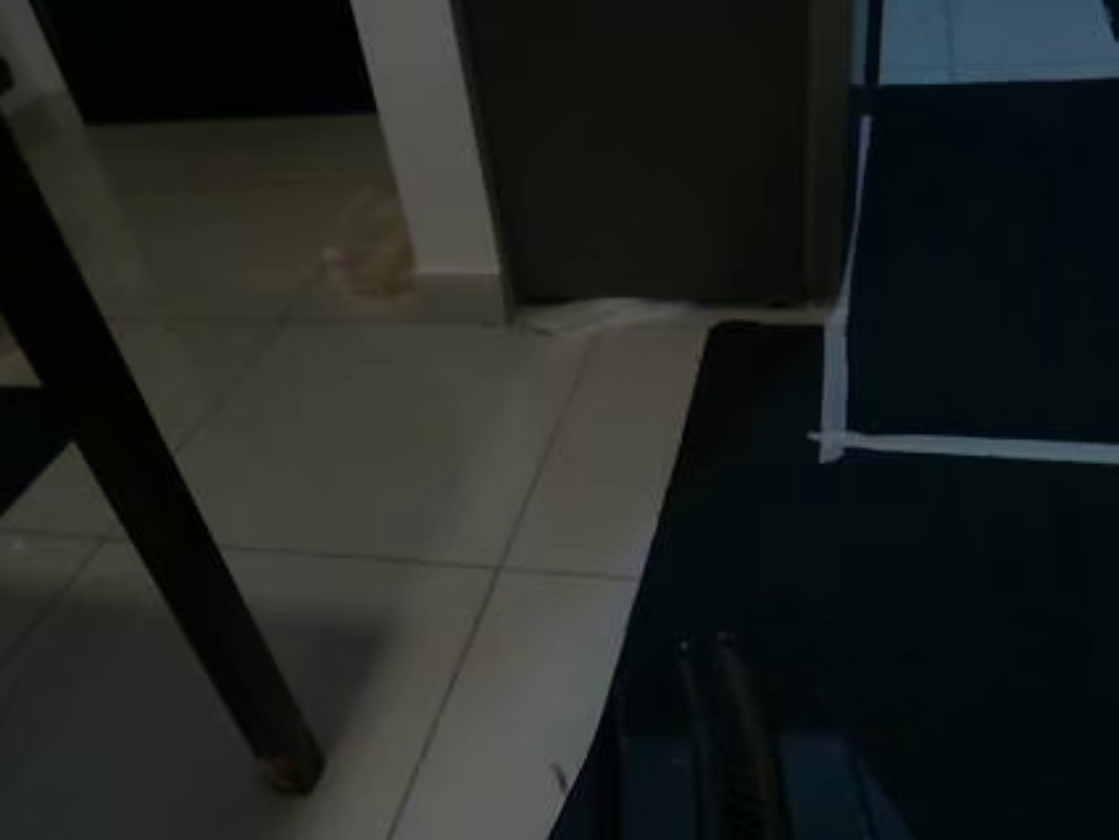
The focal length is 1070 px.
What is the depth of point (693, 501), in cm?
128.8
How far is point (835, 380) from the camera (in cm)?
143.4
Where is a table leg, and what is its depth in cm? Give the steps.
Location: (51, 312)
Endpoints: (96, 476), (162, 443)
Span in the image = √((162 - 96)² + (476 - 443)²) = 74 px
Actual span ≈ 5.2 cm
Distance from the camera = focal length × actual span / span in the image = 1070 × 5.2 / 74 = 75.2 cm
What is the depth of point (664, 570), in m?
1.206
